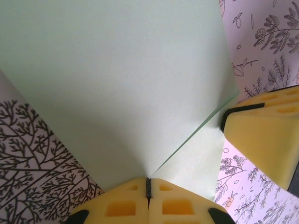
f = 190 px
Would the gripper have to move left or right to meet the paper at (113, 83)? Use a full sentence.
Relative to the gripper, the paper at (113, 83) is on the left.
